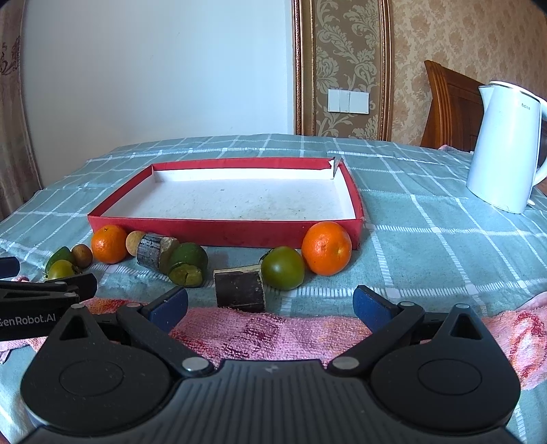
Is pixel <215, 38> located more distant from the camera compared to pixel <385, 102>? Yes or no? no
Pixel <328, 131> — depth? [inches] 36 inches
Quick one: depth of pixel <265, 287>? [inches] 8 inches
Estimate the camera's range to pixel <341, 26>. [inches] 28 inches
